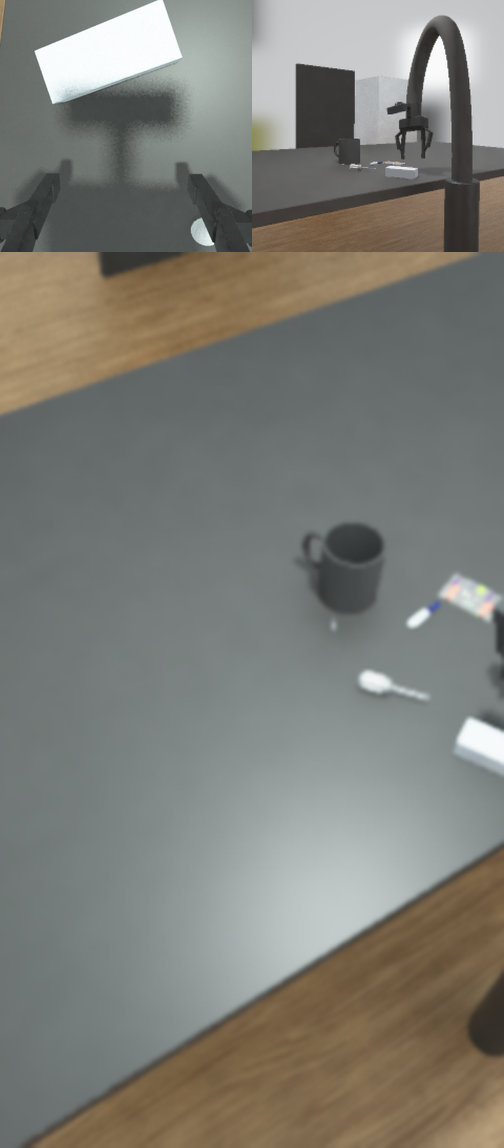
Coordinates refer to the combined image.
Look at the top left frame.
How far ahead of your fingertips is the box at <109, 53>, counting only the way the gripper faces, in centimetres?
About 3.6 cm.

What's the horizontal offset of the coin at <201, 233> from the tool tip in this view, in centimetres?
Right: 5.9 cm.

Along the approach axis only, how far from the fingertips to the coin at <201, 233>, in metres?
About 0.026 m.

